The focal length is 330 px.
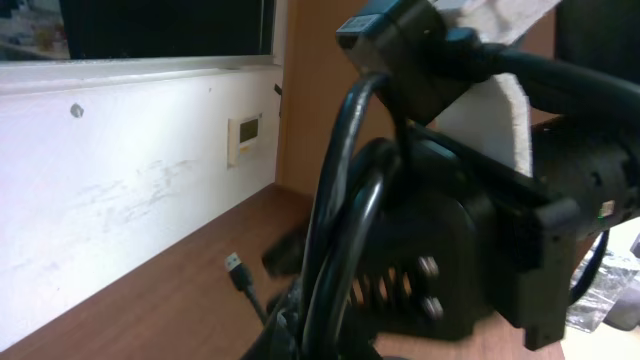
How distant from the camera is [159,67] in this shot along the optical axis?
0.60m

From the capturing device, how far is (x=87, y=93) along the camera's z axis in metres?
0.48

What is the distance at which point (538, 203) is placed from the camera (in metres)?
0.10

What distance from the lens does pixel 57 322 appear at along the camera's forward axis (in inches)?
20.73

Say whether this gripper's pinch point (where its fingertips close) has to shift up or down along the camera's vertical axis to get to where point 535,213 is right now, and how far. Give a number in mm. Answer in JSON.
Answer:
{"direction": "up", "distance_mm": 23}

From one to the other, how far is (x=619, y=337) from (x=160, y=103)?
7.717 ft

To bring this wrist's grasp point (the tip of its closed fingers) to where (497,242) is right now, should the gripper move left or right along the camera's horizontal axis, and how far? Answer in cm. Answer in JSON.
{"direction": "right", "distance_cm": 6.4}

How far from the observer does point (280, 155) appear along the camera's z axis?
3.494 ft

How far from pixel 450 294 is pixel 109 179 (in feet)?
1.96

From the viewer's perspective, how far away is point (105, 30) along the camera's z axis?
60.8 centimetres

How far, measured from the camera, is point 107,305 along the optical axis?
1.867ft

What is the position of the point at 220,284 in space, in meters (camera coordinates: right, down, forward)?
(-0.201, 0.209, 0.651)

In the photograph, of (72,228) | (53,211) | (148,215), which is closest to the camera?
(53,211)

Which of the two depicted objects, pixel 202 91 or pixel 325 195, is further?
pixel 202 91

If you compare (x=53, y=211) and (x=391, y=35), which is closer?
(x=391, y=35)

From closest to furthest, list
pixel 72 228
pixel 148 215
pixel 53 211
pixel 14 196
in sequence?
pixel 14 196
pixel 53 211
pixel 72 228
pixel 148 215

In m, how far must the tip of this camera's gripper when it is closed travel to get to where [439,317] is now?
0.06

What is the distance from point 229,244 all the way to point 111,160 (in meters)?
0.32

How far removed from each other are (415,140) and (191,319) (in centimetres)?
56.2

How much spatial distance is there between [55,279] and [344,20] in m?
0.82

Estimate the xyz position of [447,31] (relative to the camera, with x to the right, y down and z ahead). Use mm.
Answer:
(43, -50, 108)

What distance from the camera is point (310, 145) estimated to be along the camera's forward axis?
100.3 centimetres

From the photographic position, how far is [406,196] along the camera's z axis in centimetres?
12.4

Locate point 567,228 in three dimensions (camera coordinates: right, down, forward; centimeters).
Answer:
(8.1, 1.6, 10.5)

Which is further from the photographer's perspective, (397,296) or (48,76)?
(48,76)

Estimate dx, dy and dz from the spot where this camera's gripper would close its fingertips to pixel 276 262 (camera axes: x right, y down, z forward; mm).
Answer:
(-21, 7, 66)

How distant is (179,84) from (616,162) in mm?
656
